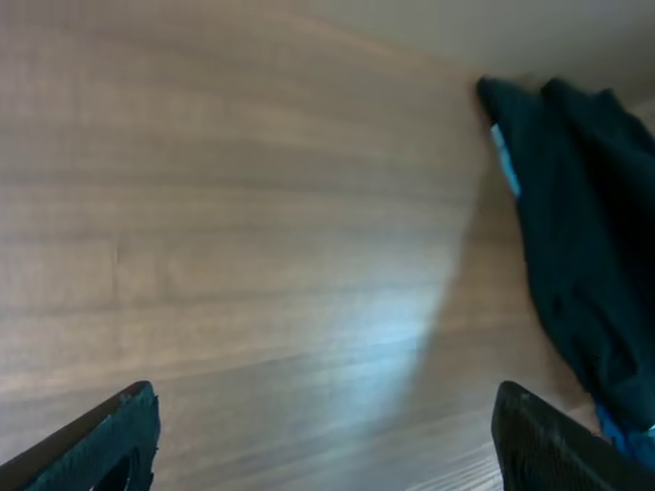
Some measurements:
**Question:** How do pixel [496, 239] and pixel [116, 418] compare, which is closer to the camera?
**Answer:** Pixel [116, 418].

**Question:** Is the distance from the camera to pixel [425, 156] greater than the distance to pixel [3, 26]?
**Answer:** Yes.

**Question:** Looking at this photo, is pixel [388, 307] or pixel [15, 150] farther from where the picture was taken?
**Answer:** Pixel [388, 307].

**Question:** Can you tell how far pixel [71, 314] is from the camera?
**Answer:** About 29.7 cm.

**Question:** Please estimate how far pixel [15, 150] lies from pixel [388, 307].
**Answer:** About 33.4 cm.

